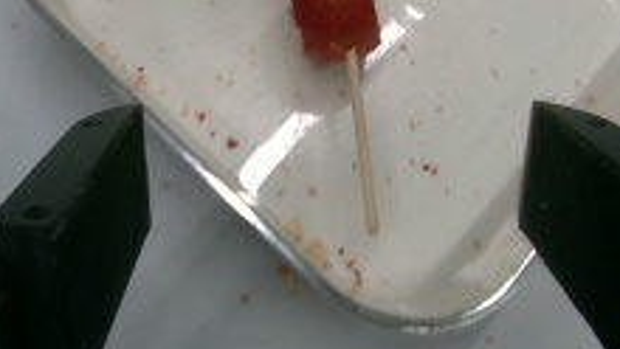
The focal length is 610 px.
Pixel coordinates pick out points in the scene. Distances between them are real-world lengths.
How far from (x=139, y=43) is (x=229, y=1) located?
0.028m

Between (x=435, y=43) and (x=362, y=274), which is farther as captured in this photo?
(x=435, y=43)

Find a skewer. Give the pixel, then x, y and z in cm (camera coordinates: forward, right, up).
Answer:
[362,139], at (15.1, 1.2, 0.9)

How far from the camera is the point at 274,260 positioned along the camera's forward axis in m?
0.146

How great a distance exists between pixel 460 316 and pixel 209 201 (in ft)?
0.204

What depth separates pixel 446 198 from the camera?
0.156 m

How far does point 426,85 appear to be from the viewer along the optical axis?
166 mm

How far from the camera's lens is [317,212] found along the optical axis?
0.149 metres

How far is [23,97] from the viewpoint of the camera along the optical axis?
0.150 metres

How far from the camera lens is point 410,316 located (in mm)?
130

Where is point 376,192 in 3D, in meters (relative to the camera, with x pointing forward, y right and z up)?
(0.153, 0.016, -0.004)

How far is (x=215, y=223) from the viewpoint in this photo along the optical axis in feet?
0.483

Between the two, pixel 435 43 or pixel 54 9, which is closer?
pixel 54 9

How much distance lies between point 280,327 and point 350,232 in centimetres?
2.7

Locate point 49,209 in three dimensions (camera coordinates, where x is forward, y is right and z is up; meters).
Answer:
(0.067, -0.029, -0.004)

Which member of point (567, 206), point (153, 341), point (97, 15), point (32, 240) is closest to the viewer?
point (32, 240)

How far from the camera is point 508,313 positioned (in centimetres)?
15.2
